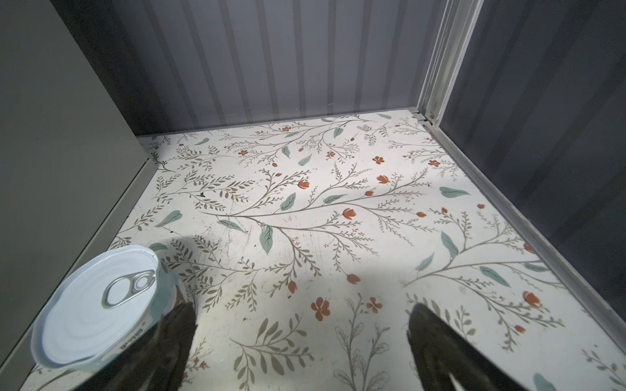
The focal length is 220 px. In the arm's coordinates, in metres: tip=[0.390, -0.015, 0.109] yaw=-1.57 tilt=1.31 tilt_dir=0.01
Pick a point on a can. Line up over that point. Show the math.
Can: at (118, 294)
Where the gripper would land: (307, 373)
Offset right in the image ≈ -0.127 m
Offset up in the image ≈ 0.033 m
Image right, in the arm's axes = (cos(yaw), sin(yaw)) = (cos(-1.57), sin(-1.57)) = (0.001, -1.000)
Image up, in the arm's axes = (-sin(yaw), cos(yaw)) = (1.000, 0.001)
Move = offset right × image right + offset up × image up = -0.127 × (0.001, -1.000) + 0.033 × (1.000, 0.001) = (0.033, 0.127) m
Goal = tip + move = (0.390, -0.015) + (0.033, 0.127) = (0.423, 0.112) m
Length of the move = √(0.033² + 0.127²) = 0.131 m
Already lined up (within 0.02 m)? 0.131 ≥ 0.02, so no
